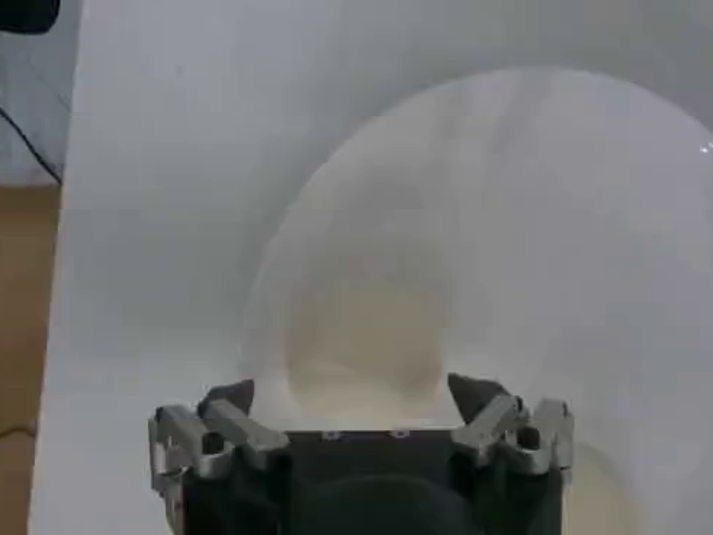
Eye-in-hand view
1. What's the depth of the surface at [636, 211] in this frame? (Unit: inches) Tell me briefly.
About 11 inches from the camera.
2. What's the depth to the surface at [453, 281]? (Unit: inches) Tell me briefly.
That's 10 inches.
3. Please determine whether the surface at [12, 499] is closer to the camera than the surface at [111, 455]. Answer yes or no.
no
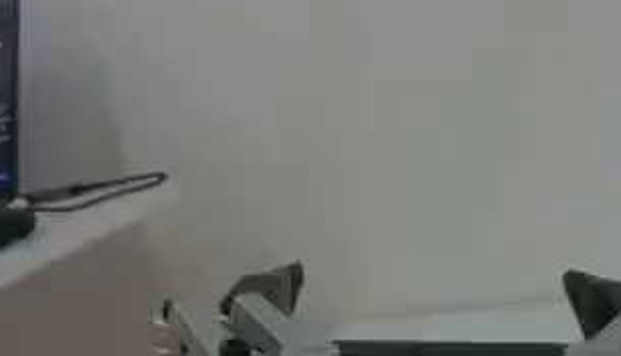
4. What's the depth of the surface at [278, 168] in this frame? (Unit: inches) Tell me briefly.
About 32 inches from the camera.
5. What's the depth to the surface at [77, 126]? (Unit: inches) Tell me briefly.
That's 35 inches.
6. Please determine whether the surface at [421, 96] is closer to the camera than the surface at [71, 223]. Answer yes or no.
no
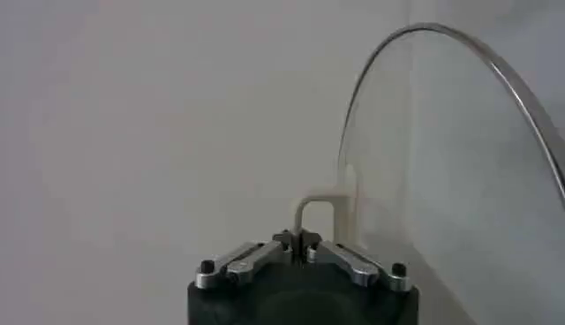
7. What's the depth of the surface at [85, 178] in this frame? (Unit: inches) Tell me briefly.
About 22 inches from the camera.
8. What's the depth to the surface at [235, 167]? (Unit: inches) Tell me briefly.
That's 22 inches.
